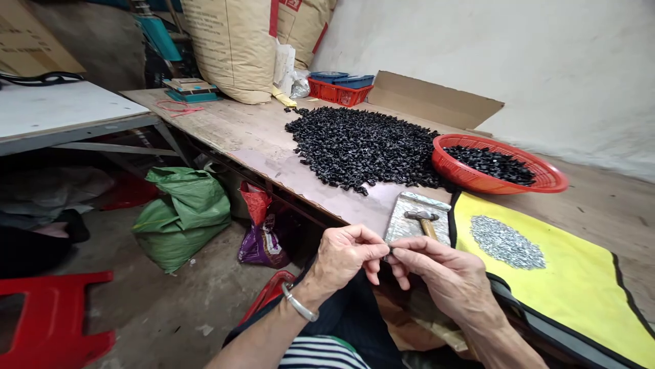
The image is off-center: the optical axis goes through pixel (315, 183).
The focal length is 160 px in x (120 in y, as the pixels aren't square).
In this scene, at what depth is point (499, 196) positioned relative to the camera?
1.564 feet

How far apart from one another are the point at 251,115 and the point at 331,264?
0.756 m

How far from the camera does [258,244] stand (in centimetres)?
76.5

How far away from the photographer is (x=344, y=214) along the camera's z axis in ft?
1.121

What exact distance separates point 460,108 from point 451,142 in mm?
475

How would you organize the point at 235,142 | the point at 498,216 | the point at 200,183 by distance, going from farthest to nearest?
the point at 200,183
the point at 235,142
the point at 498,216

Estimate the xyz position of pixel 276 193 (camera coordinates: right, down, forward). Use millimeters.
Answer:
(-115, 41, 482)

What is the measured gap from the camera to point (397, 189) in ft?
1.401

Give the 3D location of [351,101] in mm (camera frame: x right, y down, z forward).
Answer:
(194, -578, 865)

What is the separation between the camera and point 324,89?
0.869 metres

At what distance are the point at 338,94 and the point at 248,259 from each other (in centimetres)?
118.8

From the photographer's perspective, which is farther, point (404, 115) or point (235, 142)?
point (404, 115)

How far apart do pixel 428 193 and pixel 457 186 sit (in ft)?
0.287

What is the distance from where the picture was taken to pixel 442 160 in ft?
1.418

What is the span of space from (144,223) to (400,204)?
45.25 inches

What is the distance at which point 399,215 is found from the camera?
34.2cm

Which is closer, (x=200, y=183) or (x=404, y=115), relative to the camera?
(x=200, y=183)

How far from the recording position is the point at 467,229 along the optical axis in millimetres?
343

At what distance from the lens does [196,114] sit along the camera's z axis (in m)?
0.618

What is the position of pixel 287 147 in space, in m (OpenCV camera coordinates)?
(-0.090, -0.149, 0.511)

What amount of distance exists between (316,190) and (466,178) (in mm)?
377

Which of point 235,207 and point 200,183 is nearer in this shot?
point 200,183

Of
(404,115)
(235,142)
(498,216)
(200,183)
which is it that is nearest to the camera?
(498,216)
